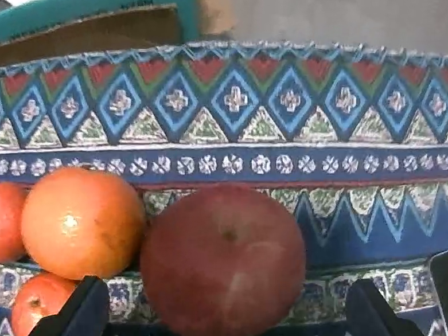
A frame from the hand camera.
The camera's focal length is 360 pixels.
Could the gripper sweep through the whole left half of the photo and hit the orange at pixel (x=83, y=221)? yes
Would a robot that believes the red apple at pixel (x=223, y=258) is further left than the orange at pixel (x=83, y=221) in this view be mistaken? yes
